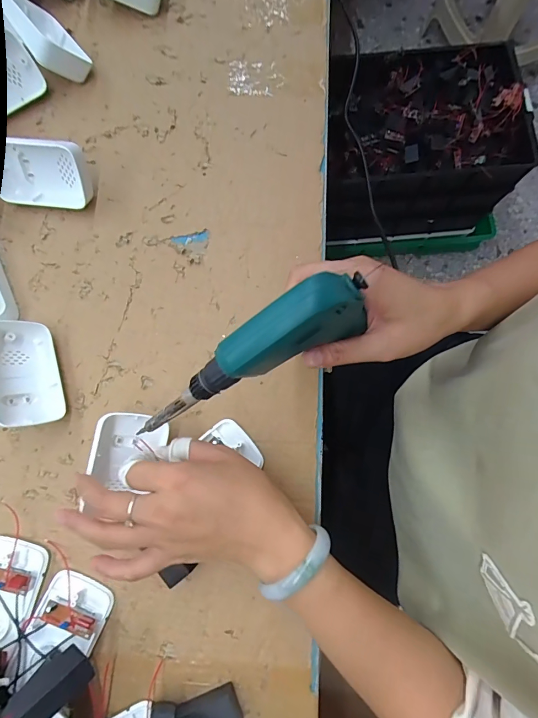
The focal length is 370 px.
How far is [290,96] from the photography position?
422mm

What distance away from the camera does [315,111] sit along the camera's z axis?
41.9 cm

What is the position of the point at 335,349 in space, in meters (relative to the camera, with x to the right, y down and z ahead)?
(0.049, -0.007, 0.278)

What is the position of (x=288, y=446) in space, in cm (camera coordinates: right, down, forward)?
(1.8, 8.3, 34.4)

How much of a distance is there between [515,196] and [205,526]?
147.8 cm

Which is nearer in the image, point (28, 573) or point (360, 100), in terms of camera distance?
point (28, 573)

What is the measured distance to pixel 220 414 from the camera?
34.5 centimetres

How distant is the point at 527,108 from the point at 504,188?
16.3 centimetres

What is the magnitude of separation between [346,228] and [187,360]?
811 mm

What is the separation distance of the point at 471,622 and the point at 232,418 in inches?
9.32

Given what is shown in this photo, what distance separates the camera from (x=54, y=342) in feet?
1.20

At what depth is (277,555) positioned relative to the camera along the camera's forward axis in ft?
0.82

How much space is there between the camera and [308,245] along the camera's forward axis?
15.12 inches

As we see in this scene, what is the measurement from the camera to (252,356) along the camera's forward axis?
224 millimetres

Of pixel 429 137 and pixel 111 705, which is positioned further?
pixel 429 137

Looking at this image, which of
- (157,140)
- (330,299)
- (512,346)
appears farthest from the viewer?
(157,140)

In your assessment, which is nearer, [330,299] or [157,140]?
[330,299]

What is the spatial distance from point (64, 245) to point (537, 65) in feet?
5.50

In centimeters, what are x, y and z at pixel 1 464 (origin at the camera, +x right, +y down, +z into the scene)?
(-25.2, 9.9, 34.3)

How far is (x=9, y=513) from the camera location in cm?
33.3

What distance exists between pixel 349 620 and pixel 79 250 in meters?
0.41

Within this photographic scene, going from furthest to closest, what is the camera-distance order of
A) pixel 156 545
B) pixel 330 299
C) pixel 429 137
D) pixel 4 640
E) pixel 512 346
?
pixel 429 137 → pixel 4 640 → pixel 512 346 → pixel 156 545 → pixel 330 299

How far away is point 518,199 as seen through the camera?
1.25 m
